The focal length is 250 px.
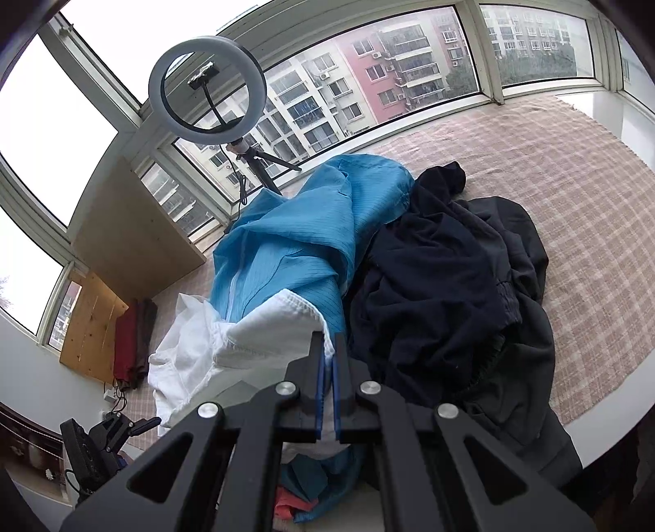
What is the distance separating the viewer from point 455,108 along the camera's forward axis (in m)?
0.48

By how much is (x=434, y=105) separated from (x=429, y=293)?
59.0cm

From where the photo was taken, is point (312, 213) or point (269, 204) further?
point (269, 204)

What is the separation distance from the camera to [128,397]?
54.7cm

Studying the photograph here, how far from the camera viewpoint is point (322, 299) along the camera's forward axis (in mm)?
247

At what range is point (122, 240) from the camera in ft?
1.92

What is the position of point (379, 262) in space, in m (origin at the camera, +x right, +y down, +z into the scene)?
(0.052, -0.012, 0.252)

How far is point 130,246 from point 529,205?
38.61 inches

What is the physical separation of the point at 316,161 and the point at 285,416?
0.64 m

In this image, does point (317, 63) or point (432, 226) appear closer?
point (432, 226)

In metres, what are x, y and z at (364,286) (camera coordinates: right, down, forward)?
(0.036, 0.013, 0.251)

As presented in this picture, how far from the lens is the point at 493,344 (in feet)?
0.58

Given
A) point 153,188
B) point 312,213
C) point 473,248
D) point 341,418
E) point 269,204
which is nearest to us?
point 341,418

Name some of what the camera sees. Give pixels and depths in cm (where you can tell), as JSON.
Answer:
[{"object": "black garment", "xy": [442, 303], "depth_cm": 17.1}, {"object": "checked cloth", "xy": [553, 164]}, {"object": "wooden board", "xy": [135, 233], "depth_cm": 57.6}, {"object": "white hem", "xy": [283, 323]}, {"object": "blue garment", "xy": [295, 242], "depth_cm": 28.3}]

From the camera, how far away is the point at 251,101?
0.34m

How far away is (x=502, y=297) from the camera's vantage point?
0.20 meters

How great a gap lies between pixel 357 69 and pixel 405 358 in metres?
0.60

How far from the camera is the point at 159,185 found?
57.9 cm
